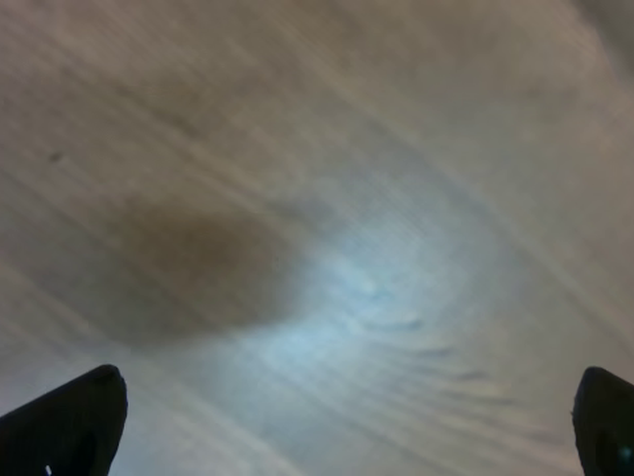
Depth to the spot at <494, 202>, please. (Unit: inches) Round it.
12 inches.

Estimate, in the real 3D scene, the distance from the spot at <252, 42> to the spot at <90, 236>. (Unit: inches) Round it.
6 inches.

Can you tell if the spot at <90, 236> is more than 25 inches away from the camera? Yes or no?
No.

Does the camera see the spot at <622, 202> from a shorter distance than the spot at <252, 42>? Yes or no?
No.

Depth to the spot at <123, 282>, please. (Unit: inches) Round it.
10 inches.

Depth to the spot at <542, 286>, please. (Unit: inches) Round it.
12 inches.

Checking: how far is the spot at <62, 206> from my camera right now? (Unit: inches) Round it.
10 inches.

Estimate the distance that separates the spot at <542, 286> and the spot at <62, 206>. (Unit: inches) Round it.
13 inches.

